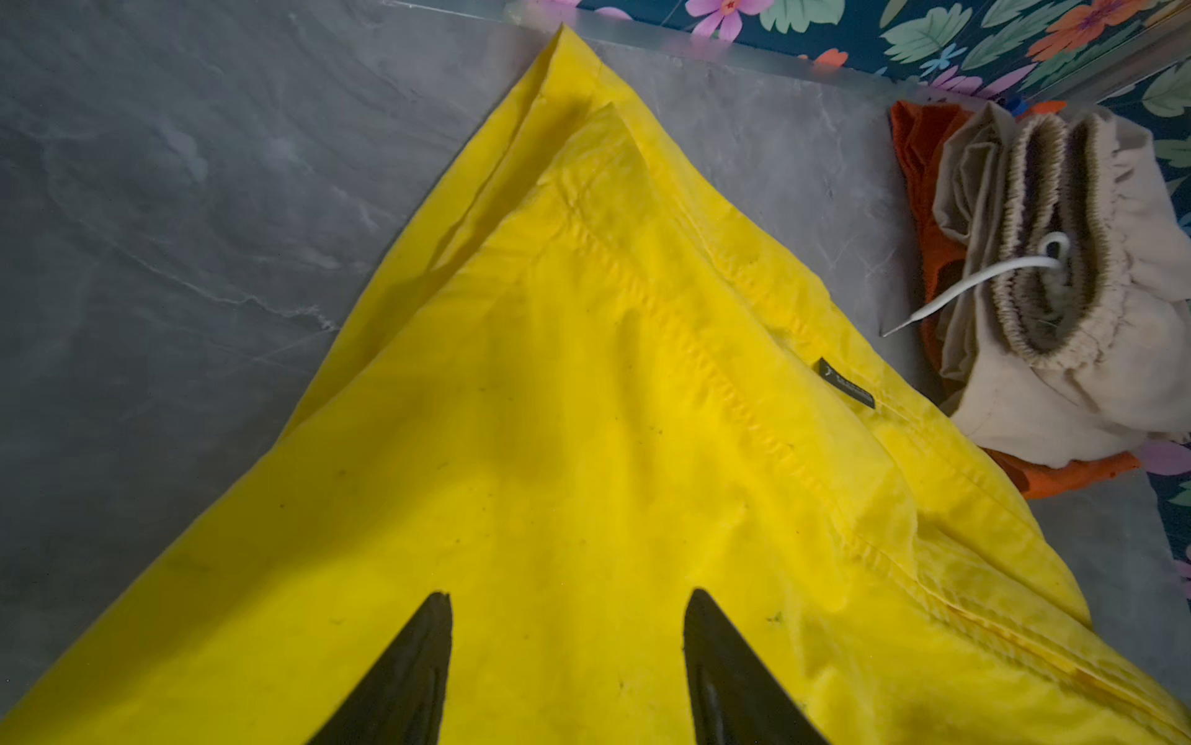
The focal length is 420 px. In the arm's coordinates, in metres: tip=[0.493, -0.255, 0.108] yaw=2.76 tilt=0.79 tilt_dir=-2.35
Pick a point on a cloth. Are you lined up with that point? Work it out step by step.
Cloth: pixel (568, 441)
Where the gripper would land if lowered straight down: (497, 566)
Offset right in the image ≈ 0.028 m
Offset up in the image ≈ 0.046 m
Image right, in the arm's axes = (cos(yaw), sin(yaw)) = (cos(2.76), sin(2.76)) = (-0.928, 0.372)
Image up, in the arm's axes = (-sin(yaw), cos(yaw)) = (-0.372, -0.928)
Move = offset right * image right + offset up * image up = 0.028 * (-0.928, 0.372) + 0.046 * (-0.372, -0.928) = (-0.043, -0.032) m
Target = tip + move = (0.493, -0.255) + (-0.043, -0.032) = (0.450, -0.287) m
Length of the move = sqrt((-0.043)^2 + (-0.032)^2) = 0.054 m
Lined up (within 0.02 m)? 0.054 >= 0.02, so no
